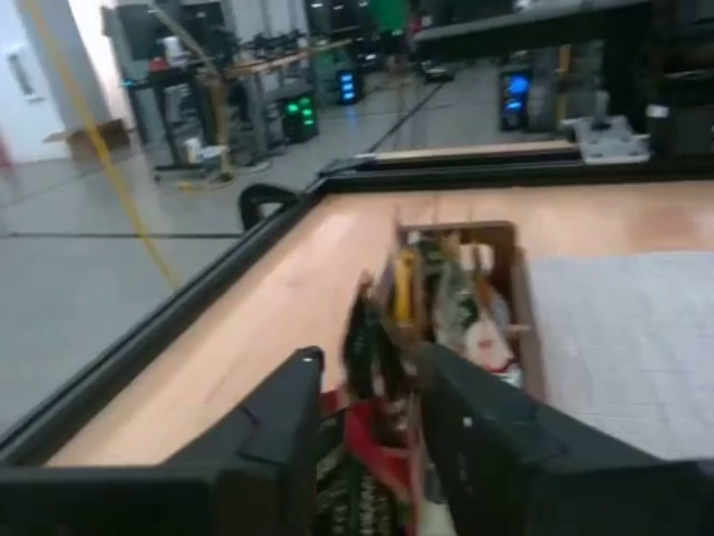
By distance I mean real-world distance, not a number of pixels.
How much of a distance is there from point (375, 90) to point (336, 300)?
18.236 ft

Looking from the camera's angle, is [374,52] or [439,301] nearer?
[439,301]

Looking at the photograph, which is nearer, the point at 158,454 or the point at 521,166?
the point at 158,454

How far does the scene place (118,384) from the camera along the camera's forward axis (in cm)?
28.6

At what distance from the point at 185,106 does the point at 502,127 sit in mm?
2729

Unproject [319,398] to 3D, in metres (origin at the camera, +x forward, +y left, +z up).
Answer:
(0.087, 0.007, -0.024)

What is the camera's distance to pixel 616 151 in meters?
0.498

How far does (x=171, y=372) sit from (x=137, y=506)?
0.947 ft

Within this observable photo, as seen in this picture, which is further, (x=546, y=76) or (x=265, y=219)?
(x=546, y=76)

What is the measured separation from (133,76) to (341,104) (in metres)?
2.337

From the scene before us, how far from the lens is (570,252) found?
37.1cm

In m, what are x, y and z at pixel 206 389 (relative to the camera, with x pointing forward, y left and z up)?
(0.280, 0.090, -0.072)

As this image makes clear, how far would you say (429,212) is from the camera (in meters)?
0.487

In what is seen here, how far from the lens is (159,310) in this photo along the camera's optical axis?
0.342 metres

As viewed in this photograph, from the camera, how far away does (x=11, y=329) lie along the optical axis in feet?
6.991

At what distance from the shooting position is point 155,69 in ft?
12.603

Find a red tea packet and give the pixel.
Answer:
(369,439)

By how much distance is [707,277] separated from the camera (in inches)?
12.50
